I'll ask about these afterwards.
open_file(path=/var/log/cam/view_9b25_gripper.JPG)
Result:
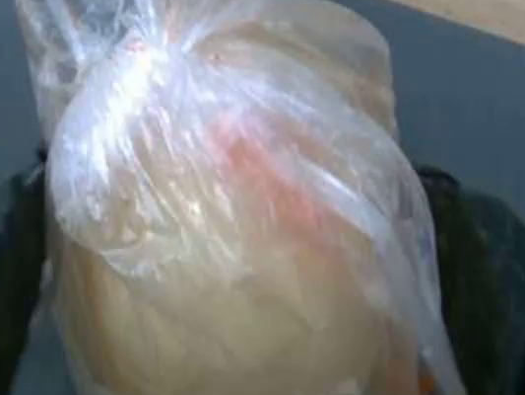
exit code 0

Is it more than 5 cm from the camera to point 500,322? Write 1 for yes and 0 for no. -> 1
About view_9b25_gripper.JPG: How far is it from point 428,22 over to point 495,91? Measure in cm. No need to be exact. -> Roughly 3 cm.
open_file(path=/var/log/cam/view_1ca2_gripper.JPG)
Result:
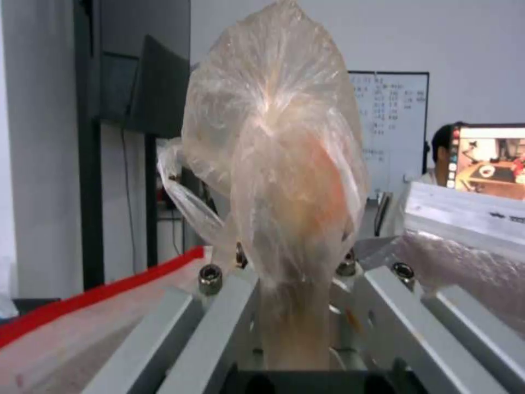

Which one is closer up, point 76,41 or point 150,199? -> Point 76,41.
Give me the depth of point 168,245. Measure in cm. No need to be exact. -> Roughly 168 cm.
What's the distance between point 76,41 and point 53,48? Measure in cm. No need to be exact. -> Roughly 7 cm.
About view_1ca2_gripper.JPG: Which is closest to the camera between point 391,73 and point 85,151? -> Point 85,151.
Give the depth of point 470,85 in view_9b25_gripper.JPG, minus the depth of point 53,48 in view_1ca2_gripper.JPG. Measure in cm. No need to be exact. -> -50 cm.
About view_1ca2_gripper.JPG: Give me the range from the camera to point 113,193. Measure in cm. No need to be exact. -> Roughly 107 cm.
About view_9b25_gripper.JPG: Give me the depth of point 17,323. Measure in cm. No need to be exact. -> Roughly 10 cm.
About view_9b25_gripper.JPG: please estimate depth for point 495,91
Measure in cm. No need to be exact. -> Roughly 17 cm.
